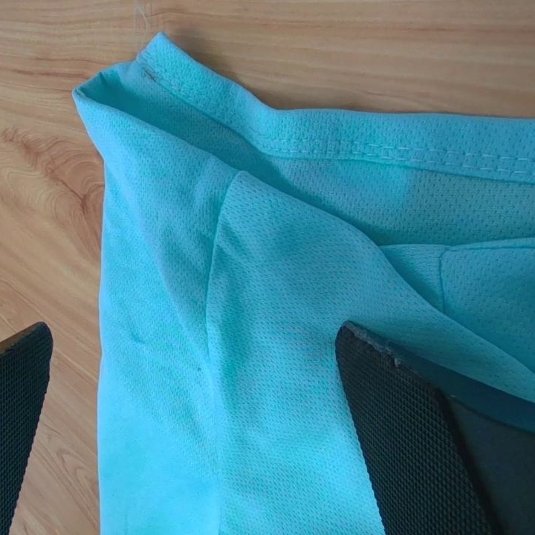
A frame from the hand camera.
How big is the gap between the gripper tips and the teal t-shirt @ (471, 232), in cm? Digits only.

7.9

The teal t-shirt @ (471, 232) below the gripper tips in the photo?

no

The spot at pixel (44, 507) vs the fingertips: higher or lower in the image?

lower

